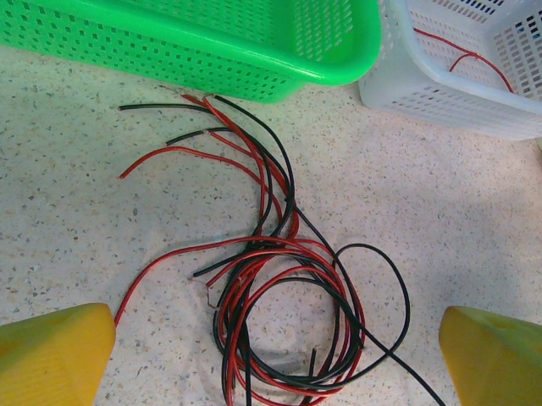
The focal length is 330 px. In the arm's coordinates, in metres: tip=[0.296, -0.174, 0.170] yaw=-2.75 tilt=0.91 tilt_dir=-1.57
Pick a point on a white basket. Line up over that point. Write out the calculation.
White basket: pixel (409, 80)
Where the gripper would land: (176, 320)
Gap right in the image ≈ 0.164 m
Gap up in the image ≈ 0.198 m
Image right, in the arm's axes = (cos(yaw), sin(yaw)) = (cos(-2.75), sin(-2.75)) = (-0.924, -0.382)
Image up, in the arm's axes = (-sin(yaw), cos(yaw)) = (0.382, -0.924)
Move = gap right * image right + gap up * image up = 0.164 * (-0.924, -0.382) + 0.198 * (0.382, -0.924) = (-0.076, -0.246) m
Target = tip + move = (0.296, -0.174) + (-0.076, -0.246) = (0.220, -0.420) m
Length of the move = sqrt((-0.076)^2 + (-0.246)^2) = 0.257 m
Lined up before moving (within 0.02 m)? 0.257 >= 0.02, so no
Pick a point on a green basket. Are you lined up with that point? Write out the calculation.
Green basket: pixel (252, 50)
Where the gripper would land: (176, 320)
Gap right in the image ≈ 0.011 m
Gap up in the image ≈ 0.153 m
Image right, in the arm's axes = (cos(yaw), sin(yaw)) = (cos(-2.75), sin(-2.75)) = (-0.924, -0.382)
Image up, in the arm's axes = (-sin(yaw), cos(yaw)) = (0.382, -0.924)
Move = gap right * image right + gap up * image up = 0.011 * (-0.924, -0.382) + 0.153 * (0.382, -0.924) = (0.048, -0.146) m
Target = tip + move = (0.296, -0.174) + (0.048, -0.146) = (0.344, -0.320) m
Length of the move = sqrt(0.048^2 + (-0.146)^2) = 0.154 m
Lined up (within 0.02 m)? 0.154 >= 0.02, so no
